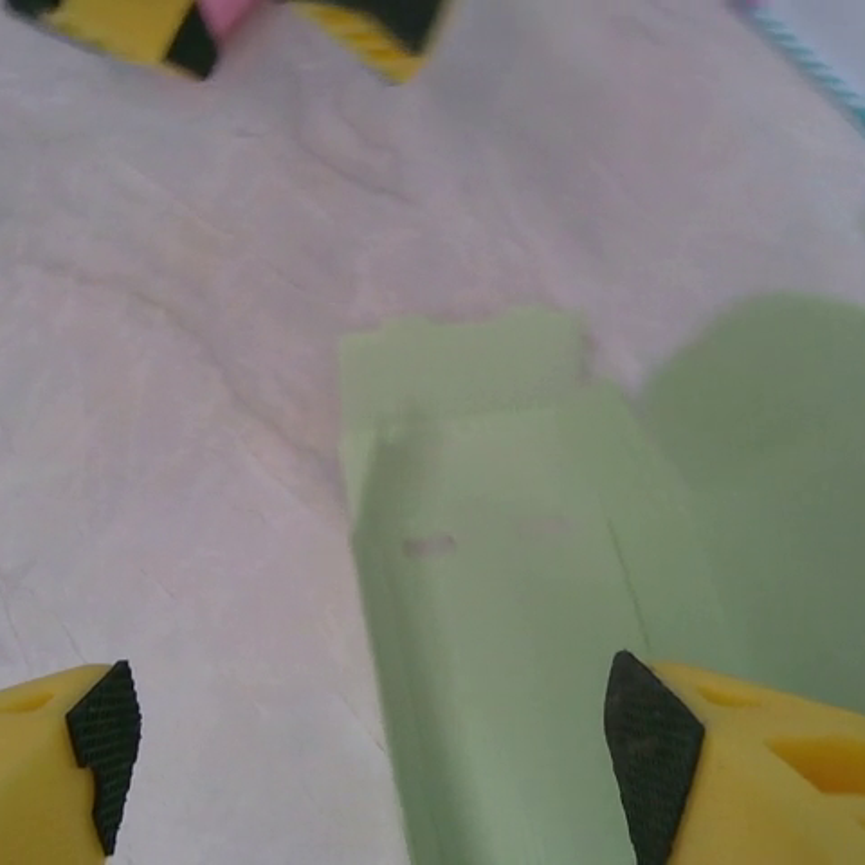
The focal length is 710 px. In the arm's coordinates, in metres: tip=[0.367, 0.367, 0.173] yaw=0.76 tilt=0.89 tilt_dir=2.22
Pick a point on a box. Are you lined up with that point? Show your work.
Box: at (534, 595)
Going straight down, the gripper lands at: (311, 732)
Offset right in the image ~ 0.079 m
Offset up in the image ~ 0.046 m
Image right, in the arm's axes = (cos(yaw), sin(yaw)) = (cos(0.76), sin(0.76)) = (0.725, 0.689)
Image up, in the arm's axes = (-sin(yaw), cos(yaw)) = (-0.689, 0.725)
Move = offset right * image right + offset up * image up = 0.079 * (0.725, 0.689) + 0.046 * (-0.689, 0.725) = (0.026, 0.088) m
New position = tip + move = (0.367, 0.367) + (0.026, 0.088) = (0.393, 0.455) m
Distance to move = sqrt(0.026**2 + 0.088**2) = 0.092 m
Lined up (within 0.02 m)? 0.092 >= 0.02, so no
